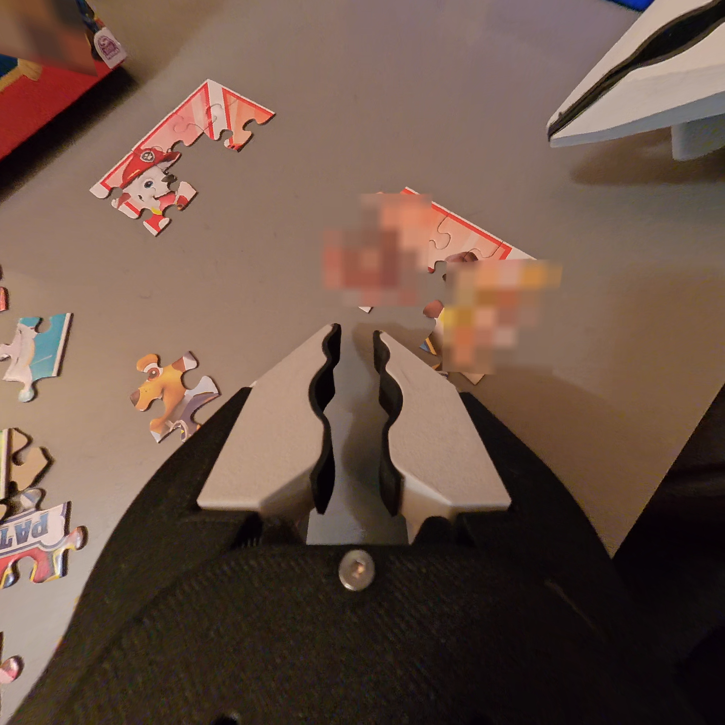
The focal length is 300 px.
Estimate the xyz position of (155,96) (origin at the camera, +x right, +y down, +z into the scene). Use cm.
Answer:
(-15.1, -19.5, 22.3)

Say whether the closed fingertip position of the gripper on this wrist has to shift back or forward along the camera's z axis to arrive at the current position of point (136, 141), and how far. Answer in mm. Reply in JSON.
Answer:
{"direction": "forward", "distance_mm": 60}

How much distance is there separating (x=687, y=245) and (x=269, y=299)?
22.3 centimetres

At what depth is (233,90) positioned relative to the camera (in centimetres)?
21.8

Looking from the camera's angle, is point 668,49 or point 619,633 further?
point 668,49

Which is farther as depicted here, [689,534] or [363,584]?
[689,534]

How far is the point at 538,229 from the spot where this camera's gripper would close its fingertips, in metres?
0.115

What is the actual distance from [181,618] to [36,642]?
17.4 centimetres

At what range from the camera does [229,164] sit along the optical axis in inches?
7.90

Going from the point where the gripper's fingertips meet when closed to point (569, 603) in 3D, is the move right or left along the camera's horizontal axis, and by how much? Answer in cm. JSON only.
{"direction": "right", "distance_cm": 3.4}

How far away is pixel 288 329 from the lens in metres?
0.166

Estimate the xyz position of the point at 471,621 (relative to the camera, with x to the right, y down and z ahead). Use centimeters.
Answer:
(1.6, 3.8, 4.5)

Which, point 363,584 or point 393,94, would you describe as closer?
point 363,584

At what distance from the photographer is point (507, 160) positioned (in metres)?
0.182

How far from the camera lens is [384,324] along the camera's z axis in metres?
0.162

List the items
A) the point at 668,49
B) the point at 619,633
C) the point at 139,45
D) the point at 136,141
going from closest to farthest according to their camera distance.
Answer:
the point at 619,633, the point at 668,49, the point at 136,141, the point at 139,45

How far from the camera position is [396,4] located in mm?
226

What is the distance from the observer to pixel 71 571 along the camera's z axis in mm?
142

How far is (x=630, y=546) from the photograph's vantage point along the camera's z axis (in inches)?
6.44

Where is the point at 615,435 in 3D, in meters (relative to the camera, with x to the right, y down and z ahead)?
(0.115, 0.033, 0.138)

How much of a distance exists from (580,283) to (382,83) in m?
0.186

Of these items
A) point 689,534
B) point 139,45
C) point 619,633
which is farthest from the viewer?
point 139,45

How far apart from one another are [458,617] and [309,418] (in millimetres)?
54

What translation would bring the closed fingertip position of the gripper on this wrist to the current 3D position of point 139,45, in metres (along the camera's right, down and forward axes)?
(-0.176, -0.235, 0.087)

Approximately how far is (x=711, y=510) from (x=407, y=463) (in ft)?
0.725

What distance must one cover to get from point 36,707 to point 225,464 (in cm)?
4.0

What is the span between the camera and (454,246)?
0.170 meters
